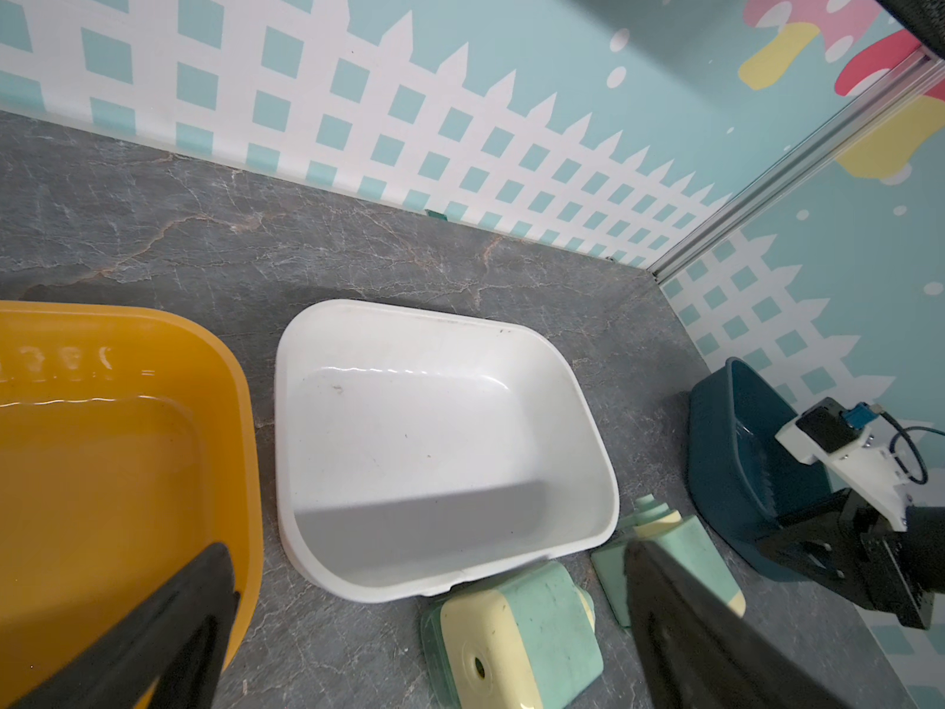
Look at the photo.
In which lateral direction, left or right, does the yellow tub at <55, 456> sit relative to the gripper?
Left

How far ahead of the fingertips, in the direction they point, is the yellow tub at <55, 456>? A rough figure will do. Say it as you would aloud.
Nine centimetres

